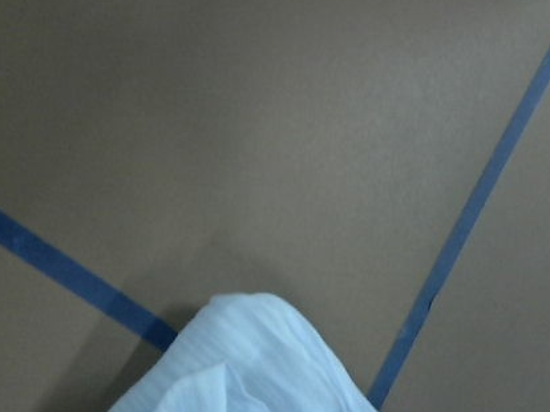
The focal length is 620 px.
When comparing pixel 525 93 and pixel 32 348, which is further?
pixel 525 93

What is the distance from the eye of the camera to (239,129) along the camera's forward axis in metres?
0.263

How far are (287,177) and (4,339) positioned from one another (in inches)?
5.04

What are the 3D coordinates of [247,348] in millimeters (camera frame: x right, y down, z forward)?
(-11, 55, 239)

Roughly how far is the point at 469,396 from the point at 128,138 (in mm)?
202

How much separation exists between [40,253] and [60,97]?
2.32 inches

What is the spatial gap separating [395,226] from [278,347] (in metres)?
0.086

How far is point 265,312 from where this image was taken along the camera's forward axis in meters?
0.241

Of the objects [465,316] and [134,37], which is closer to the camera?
[134,37]

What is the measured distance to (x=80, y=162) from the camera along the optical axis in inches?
9.30

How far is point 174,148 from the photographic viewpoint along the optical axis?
9.88 inches

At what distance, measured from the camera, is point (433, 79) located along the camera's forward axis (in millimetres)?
304

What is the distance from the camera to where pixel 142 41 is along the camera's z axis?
9.81 inches

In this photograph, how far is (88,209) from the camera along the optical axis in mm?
236

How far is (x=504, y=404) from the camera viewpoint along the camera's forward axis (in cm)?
30.8

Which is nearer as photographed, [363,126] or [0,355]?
[0,355]

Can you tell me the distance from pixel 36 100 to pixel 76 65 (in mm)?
20

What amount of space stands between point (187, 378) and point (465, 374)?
147 mm

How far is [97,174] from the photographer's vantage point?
0.239 metres

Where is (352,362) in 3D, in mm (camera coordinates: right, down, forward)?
(35, 71, 277)

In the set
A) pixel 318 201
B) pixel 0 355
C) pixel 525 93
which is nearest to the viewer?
pixel 0 355

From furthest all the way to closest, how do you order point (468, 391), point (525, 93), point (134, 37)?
point (525, 93)
point (468, 391)
point (134, 37)

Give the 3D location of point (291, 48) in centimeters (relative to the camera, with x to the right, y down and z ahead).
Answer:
(0.7, -7.0, 27.5)
